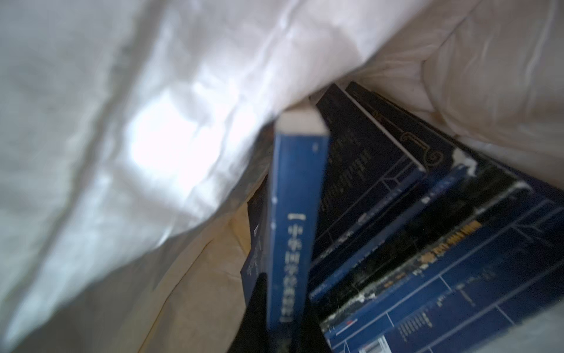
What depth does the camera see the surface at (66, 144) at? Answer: 0.041 meters.
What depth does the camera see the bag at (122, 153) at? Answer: 0.046 meters.
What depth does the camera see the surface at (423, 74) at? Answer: 0.162 meters.
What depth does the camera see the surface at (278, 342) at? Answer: 0.068 meters.
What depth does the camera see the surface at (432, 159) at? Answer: 0.107 meters.
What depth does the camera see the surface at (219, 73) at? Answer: 0.045 meters.
